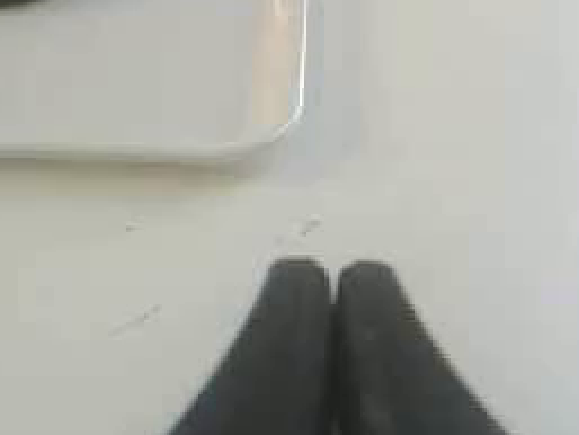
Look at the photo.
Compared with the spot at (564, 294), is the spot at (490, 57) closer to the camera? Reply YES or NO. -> NO
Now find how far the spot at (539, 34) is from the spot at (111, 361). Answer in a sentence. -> I'd say 22.3 centimetres.
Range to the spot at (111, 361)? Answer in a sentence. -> That's 31.1 centimetres.
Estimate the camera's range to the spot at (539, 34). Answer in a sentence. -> The depth is 43.6 centimetres.
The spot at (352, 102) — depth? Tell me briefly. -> Somewhere near 40.0 centimetres.
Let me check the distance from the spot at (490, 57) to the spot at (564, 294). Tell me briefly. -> Around 12.3 centimetres.
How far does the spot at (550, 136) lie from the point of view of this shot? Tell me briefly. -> Depth: 38.9 centimetres.
